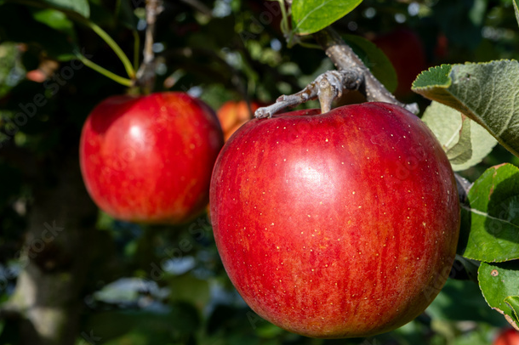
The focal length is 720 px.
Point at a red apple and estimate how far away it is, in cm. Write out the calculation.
Pixel: (335, 217)
Edges: (211, 204), (458, 231)
Apparent span = √((458 − 211)² + (231 − 204)²) = 248 px
Actual span ≈ 8.9 cm
Depth = focal length × actual span / apparent span = 720 × 8.9 / 248 = 25.8 cm
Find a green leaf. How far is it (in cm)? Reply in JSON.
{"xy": [504, 106], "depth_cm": 22.5}
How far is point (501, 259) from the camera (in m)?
0.250
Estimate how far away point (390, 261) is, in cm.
25.2
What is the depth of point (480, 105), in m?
0.221
